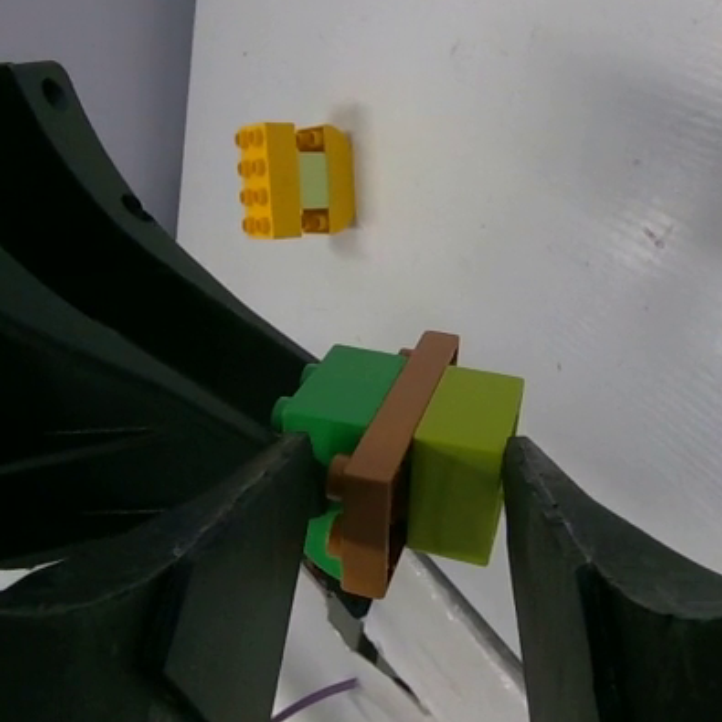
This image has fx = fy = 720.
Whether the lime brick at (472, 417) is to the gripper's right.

Yes

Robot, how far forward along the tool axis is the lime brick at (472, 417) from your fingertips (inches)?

0.3 in

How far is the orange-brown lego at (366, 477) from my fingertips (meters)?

0.015 m

